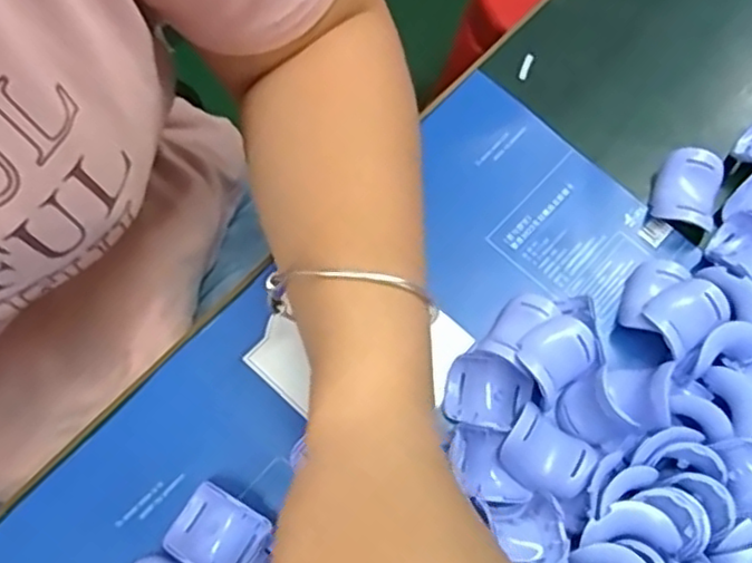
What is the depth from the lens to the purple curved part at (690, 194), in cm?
34.5
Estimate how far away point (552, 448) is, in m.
0.294
